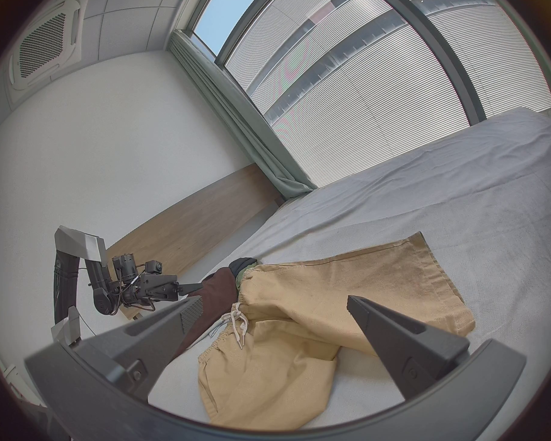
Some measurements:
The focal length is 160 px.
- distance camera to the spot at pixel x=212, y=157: 1226 mm
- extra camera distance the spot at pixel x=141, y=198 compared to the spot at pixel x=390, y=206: 417 mm
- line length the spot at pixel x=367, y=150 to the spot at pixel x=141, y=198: 1541 mm
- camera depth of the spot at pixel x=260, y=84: 1052 mm
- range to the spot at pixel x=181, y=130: 1086 mm
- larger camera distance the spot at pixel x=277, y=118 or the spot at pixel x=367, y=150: The spot at pixel x=277, y=118
